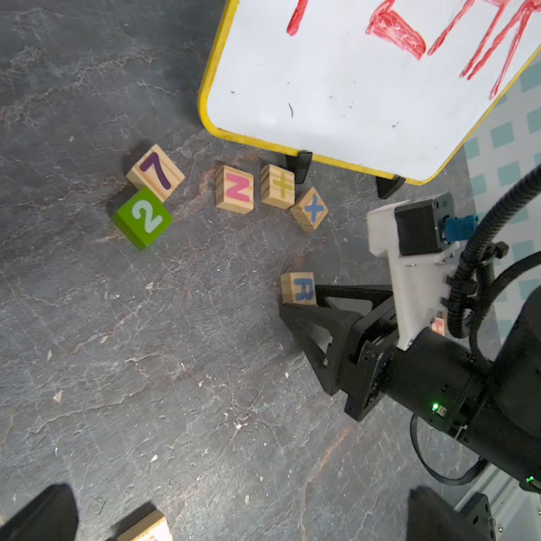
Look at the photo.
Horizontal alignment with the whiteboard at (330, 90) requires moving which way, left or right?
To line up with the whiteboard at (330, 90), the gripper must shift right.
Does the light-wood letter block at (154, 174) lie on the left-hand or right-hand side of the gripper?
The light-wood letter block at (154, 174) is positioned to the gripper's left.
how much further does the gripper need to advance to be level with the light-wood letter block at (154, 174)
Only counting the approach direction, the light-wood letter block at (154, 174) is forward of the fingertip plane by 203 mm.
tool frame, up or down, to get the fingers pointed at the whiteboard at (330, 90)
In the gripper's frame, the vertical direction toward the whiteboard at (330, 90) is up.
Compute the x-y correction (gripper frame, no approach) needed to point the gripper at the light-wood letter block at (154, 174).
The in-plane displacement from the gripper axis to the light-wood letter block at (154, 174) amounts to 59 mm left and 53 mm up.
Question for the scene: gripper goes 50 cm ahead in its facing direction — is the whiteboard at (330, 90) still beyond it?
no
